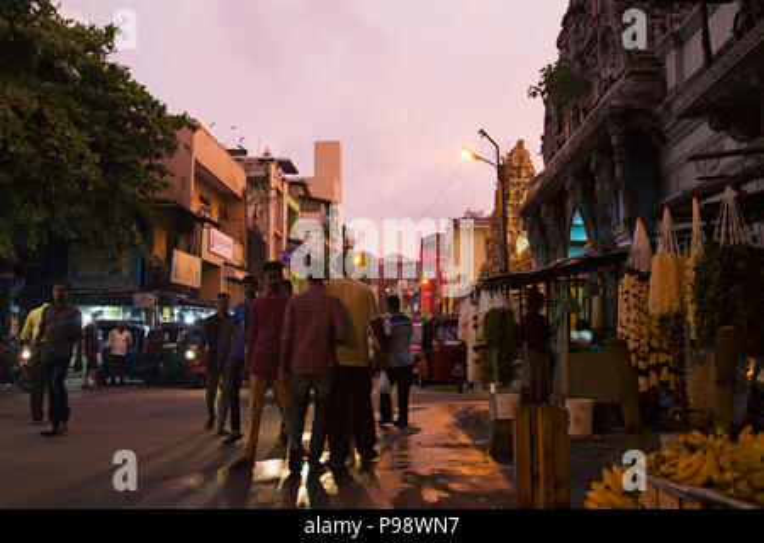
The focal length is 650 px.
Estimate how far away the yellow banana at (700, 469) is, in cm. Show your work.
Opposite edges: (702, 452), (702, 487)
Actual size ≈ 16.4 cm
Size in the image = 487 − 452 = 35 px
Distance from the camera = focal length × actual size / size in the image = 650 × 16.4 / 35 = 304.6 cm
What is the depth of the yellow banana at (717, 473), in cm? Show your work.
Opposite edges: (718, 462), (716, 487)
Actual size ≈ 11.5 cm
Size in the image = √((718 − 716)² + (487 − 462)²) = 25 px
Distance from the camera = focal length × actual size / size in the image = 650 × 11.5 / 25 = 299.0 cm
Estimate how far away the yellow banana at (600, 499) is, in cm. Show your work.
Opposite edges: (584, 503), (612, 506)
Actual size ≈ 15.2 cm
Size in the image = √((612 − 584)² + (506 − 503)²) = 28 px
Distance from the camera = focal length × actual size / size in the image = 650 × 15.2 / 28 = 352.9 cm
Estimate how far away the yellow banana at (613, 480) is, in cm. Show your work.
Opposite edges: (615, 465), (615, 491)
Actual size ≈ 14.1 cm
Size in the image = 491 − 465 = 26 px
Distance from the camera = focal length × actual size / size in the image = 650 × 14.1 / 26 = 352.5 cm
